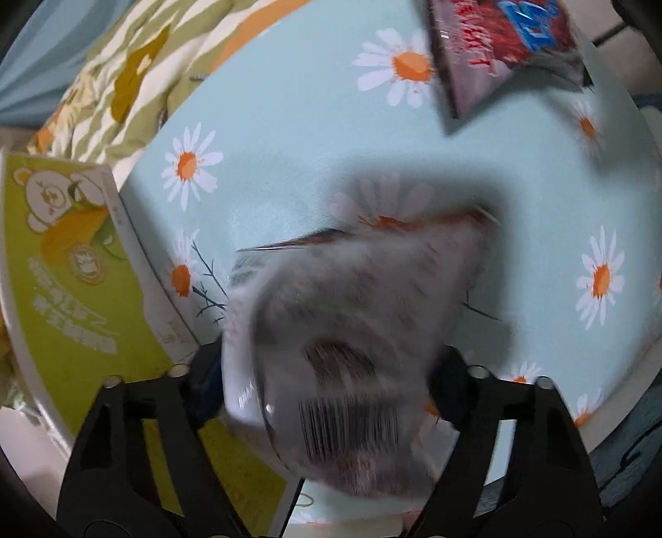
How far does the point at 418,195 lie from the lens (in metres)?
0.106

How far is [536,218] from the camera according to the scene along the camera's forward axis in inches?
3.67

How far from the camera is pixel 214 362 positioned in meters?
0.081

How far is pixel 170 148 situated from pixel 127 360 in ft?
0.456

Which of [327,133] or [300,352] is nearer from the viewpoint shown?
[300,352]

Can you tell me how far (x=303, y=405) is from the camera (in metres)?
0.069

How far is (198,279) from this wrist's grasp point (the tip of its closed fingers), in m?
0.081

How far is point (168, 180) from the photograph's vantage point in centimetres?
13.7

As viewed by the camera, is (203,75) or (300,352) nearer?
(300,352)

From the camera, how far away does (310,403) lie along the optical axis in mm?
70

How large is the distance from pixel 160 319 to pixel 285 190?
4.89 inches

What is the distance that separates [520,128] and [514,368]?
126mm

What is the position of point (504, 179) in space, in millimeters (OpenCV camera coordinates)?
(82, -36, 95)

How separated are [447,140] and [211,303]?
0.501 ft

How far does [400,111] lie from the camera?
0.102 meters

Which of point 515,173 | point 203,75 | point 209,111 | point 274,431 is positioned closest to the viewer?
point 274,431

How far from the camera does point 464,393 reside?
68mm

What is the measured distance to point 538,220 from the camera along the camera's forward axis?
0.306ft

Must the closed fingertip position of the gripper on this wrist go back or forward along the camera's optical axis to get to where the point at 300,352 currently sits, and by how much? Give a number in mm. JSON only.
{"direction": "back", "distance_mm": 55}

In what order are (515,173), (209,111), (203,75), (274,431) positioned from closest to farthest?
(274,431) → (515,173) → (209,111) → (203,75)

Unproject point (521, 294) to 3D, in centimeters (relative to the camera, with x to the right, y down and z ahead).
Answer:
(9.5, 2.0, 9.9)

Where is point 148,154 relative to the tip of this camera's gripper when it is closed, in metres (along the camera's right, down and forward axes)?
(-0.140, -0.113, 0.019)

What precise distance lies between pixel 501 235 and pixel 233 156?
14.0cm

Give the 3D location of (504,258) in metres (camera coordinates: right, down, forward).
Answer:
(0.083, 0.002, 0.100)

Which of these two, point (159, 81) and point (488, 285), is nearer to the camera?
point (488, 285)

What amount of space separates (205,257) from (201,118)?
0.281 ft

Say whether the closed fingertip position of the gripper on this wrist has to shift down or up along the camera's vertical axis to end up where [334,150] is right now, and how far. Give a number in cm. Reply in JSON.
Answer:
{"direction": "up", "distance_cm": 8.3}
